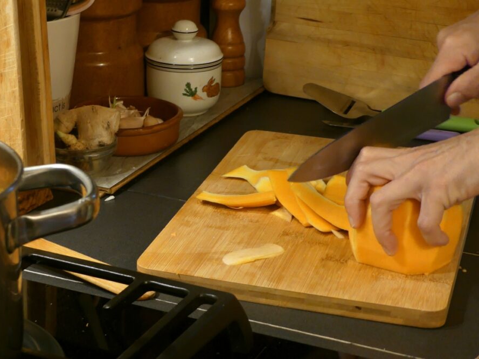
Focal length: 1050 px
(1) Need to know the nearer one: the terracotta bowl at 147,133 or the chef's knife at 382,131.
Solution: the chef's knife
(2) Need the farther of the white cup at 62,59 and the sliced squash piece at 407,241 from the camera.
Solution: the white cup
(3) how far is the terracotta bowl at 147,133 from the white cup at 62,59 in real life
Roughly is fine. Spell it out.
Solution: fourteen centimetres
